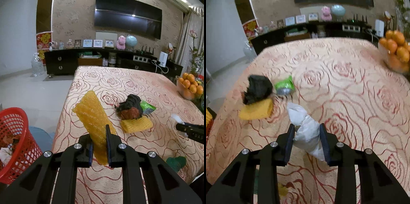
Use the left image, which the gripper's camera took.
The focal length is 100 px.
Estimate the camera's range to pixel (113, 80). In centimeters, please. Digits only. 46.9
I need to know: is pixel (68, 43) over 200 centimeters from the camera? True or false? false
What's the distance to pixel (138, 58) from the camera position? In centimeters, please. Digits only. 124.9
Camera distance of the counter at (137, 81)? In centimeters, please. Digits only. 48.3
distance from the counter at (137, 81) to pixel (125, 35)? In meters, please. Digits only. 1.443
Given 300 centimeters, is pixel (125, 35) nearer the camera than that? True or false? true
